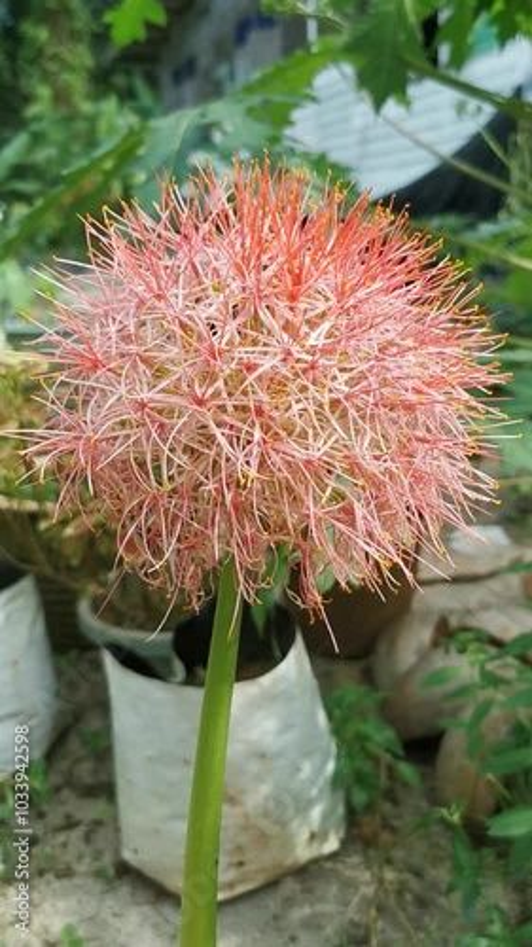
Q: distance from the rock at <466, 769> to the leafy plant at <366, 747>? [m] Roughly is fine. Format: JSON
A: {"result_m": 0.1}
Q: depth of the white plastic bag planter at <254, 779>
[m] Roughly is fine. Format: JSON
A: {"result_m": 1.3}
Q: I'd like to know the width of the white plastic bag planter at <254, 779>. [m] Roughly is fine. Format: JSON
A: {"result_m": 0.2}
